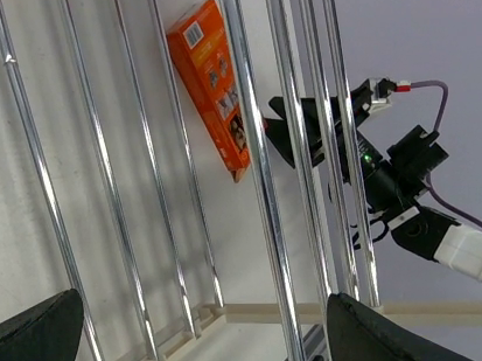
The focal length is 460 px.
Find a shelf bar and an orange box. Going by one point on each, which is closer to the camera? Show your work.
Shelf bar: pixel (58, 224), depth ≈ 32.4 cm
Orange box: pixel (196, 40), depth ≈ 49.0 cm
Compare the depths: 32.4 < 49.0
Answer: shelf bar
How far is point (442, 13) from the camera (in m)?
0.746
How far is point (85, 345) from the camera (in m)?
0.363
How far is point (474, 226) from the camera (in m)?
0.810
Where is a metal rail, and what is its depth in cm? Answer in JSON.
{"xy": [100, 147], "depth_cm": 36.5}
